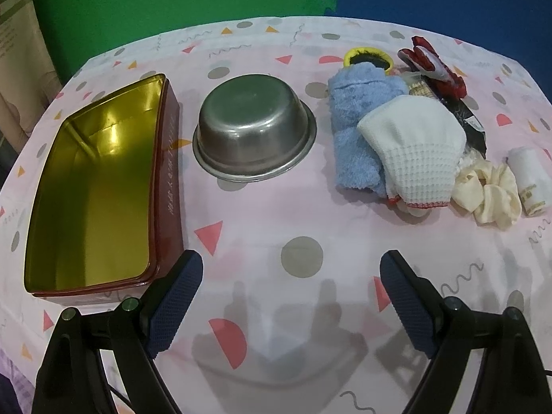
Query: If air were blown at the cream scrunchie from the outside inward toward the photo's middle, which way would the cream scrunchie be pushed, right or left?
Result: left
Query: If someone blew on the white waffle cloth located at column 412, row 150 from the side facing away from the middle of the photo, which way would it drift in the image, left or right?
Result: left
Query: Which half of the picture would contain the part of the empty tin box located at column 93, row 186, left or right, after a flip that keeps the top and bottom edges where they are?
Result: right
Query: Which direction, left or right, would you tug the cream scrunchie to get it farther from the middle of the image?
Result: right
